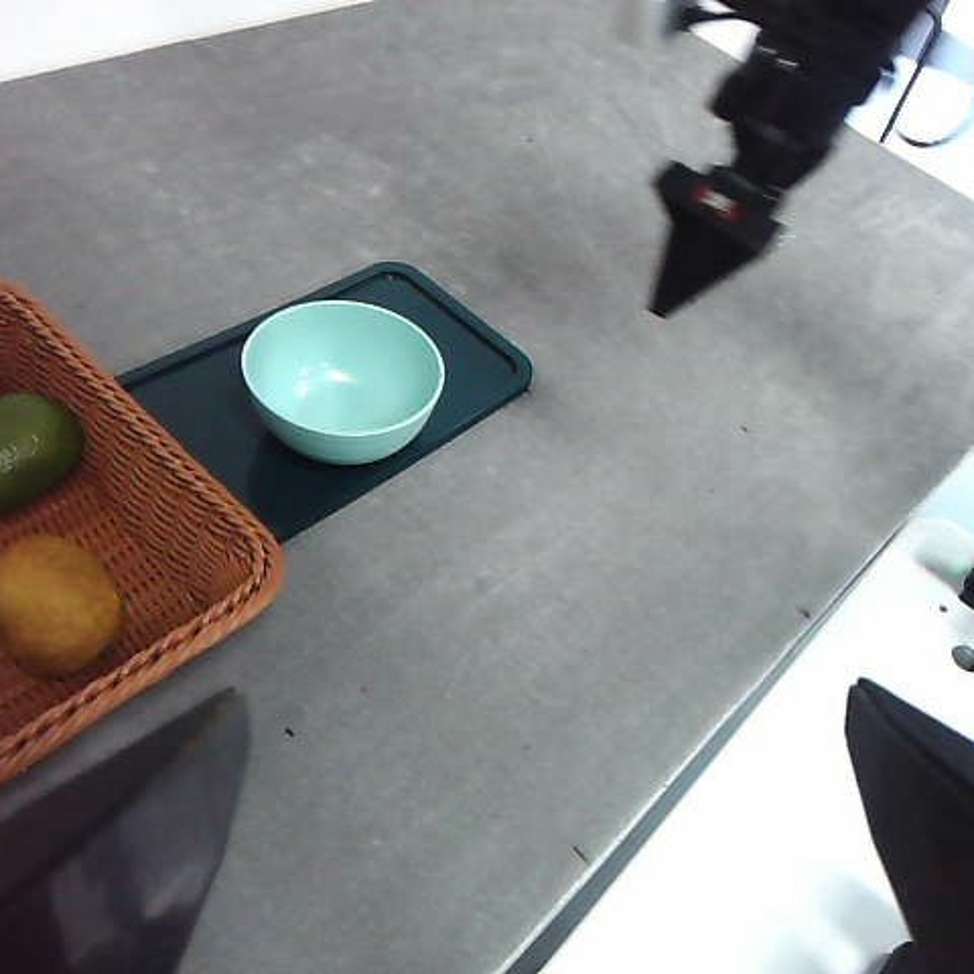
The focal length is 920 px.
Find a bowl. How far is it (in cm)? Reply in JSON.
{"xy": [343, 376], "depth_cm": 62.6}
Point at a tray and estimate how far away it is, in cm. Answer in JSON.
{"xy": [195, 390], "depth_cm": 60.7}
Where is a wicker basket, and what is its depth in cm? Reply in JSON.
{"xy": [195, 563], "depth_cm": 49.1}
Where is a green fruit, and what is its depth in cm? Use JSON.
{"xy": [15, 445], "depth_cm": 48.1}
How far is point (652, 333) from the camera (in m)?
0.746
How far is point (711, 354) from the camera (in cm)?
74.6
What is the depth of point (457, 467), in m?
0.612
